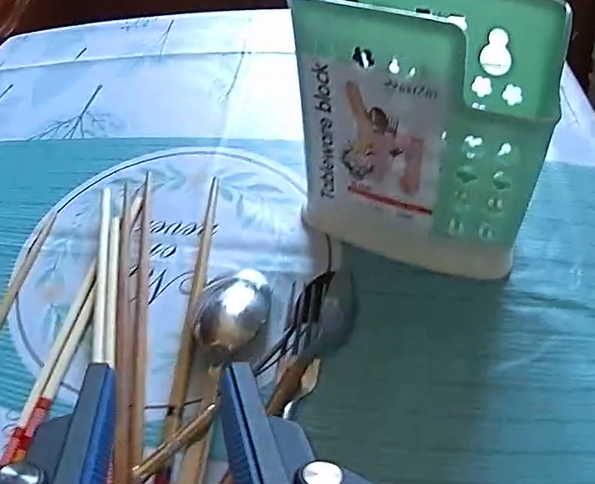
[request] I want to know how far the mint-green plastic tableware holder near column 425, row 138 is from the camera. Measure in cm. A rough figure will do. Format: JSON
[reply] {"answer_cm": 23}
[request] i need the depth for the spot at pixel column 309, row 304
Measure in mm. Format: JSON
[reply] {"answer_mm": 252}
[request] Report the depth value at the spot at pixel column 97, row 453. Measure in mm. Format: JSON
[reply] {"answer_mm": 80}
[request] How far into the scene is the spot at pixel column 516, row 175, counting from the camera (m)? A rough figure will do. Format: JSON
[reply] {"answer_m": 0.23}
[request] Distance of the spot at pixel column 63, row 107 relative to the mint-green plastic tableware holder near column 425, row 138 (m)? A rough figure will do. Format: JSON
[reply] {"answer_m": 0.34}
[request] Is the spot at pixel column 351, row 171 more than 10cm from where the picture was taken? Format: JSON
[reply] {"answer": true}
